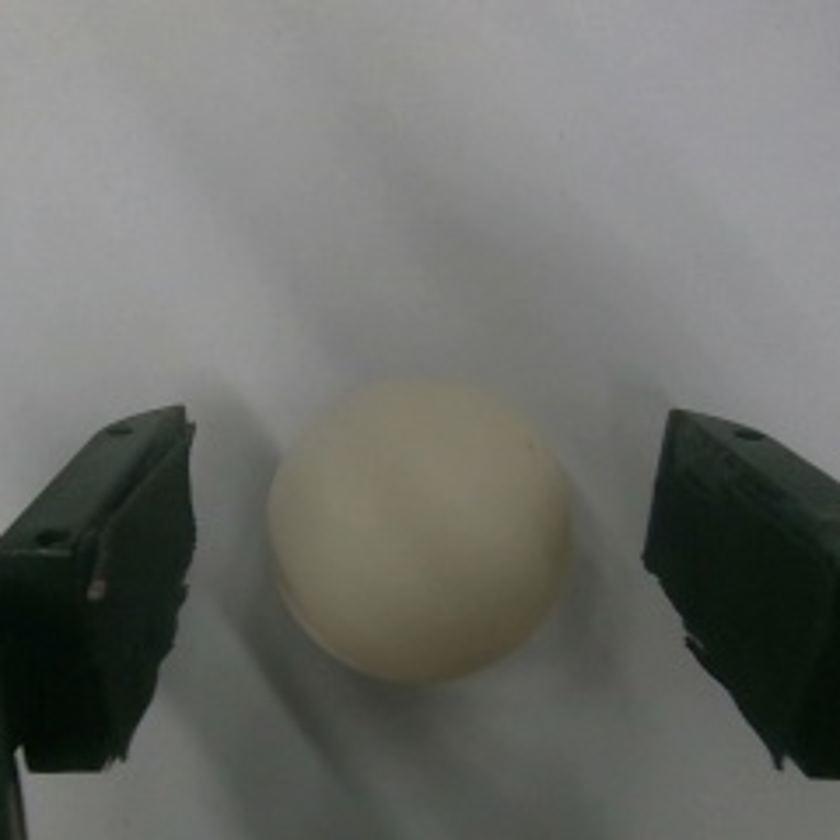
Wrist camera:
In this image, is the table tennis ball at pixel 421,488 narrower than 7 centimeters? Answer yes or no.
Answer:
yes
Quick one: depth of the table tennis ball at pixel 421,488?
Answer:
0.090 meters
